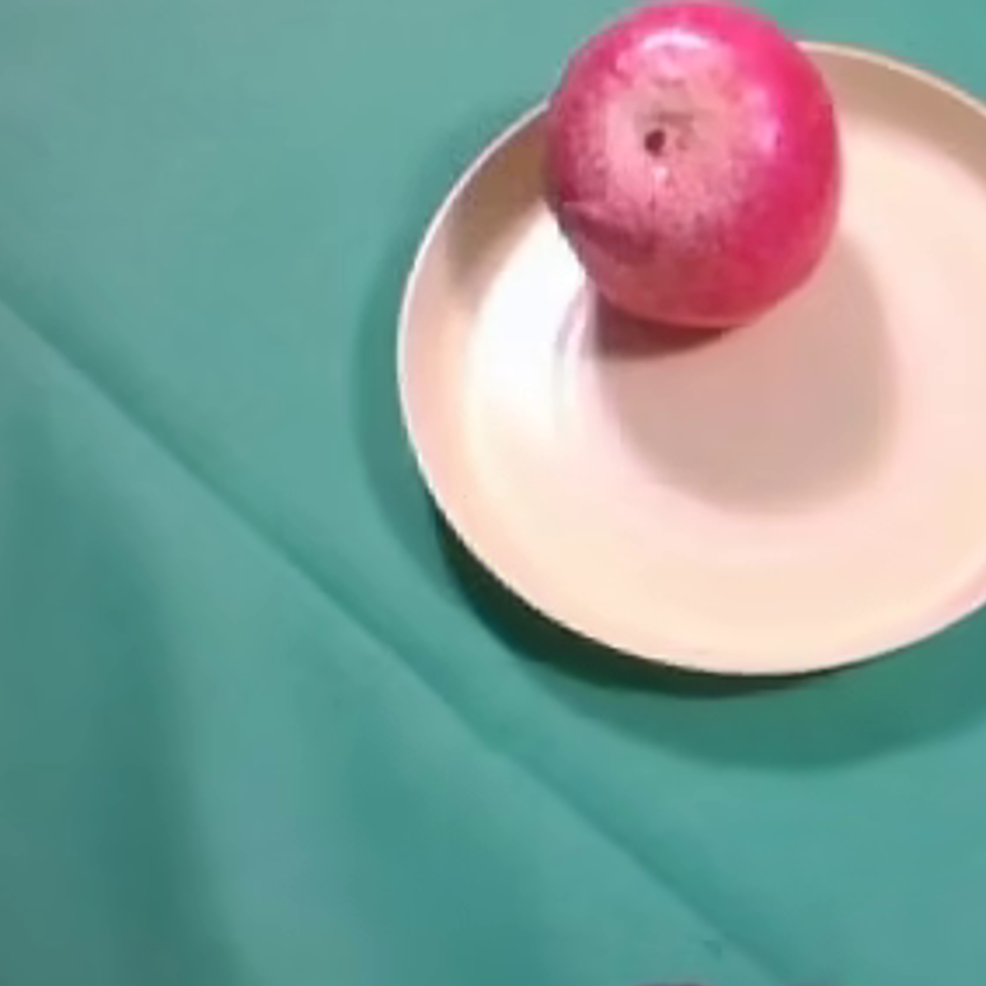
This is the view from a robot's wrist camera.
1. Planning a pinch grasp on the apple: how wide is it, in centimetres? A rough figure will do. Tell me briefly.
Somewhere near 7cm.
